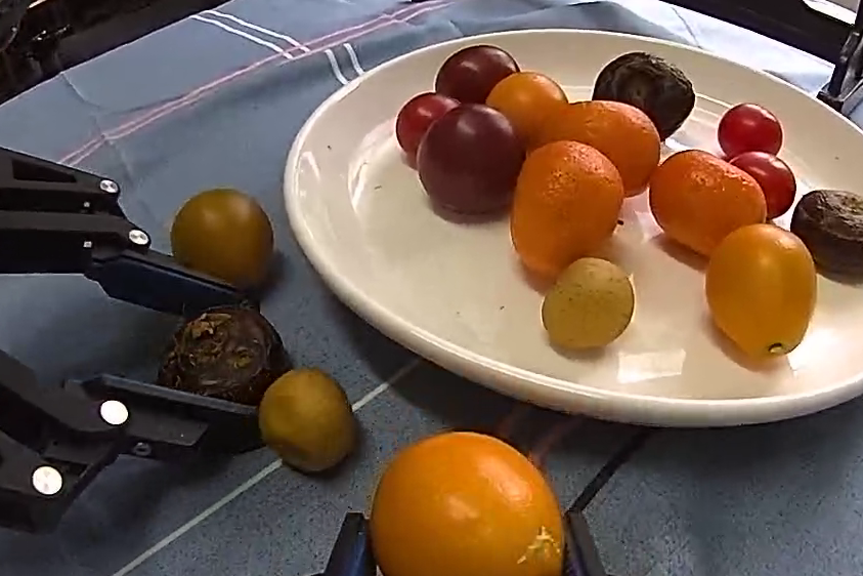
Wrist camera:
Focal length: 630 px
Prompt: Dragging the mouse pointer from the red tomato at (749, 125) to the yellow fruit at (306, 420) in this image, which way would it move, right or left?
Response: left

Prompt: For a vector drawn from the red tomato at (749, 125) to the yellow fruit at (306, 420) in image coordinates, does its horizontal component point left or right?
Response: left

